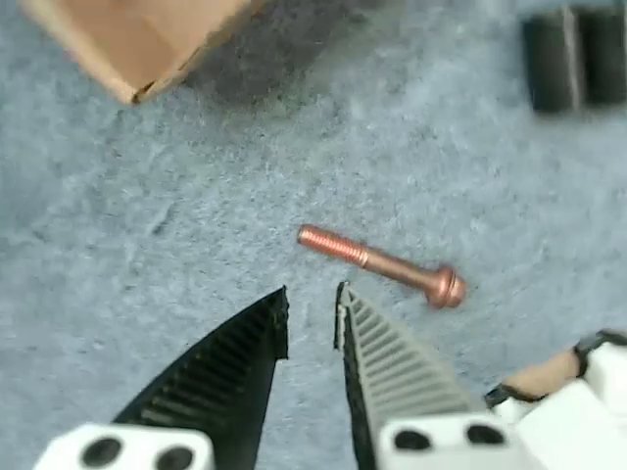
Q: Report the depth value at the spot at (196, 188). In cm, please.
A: about 17.8cm
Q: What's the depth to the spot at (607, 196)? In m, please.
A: about 0.185m
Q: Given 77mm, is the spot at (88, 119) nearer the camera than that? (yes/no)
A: no
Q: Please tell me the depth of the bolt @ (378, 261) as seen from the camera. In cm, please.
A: about 19.2cm
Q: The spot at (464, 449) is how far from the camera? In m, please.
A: about 0.072m
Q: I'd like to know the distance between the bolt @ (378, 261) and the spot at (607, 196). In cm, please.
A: about 9.9cm
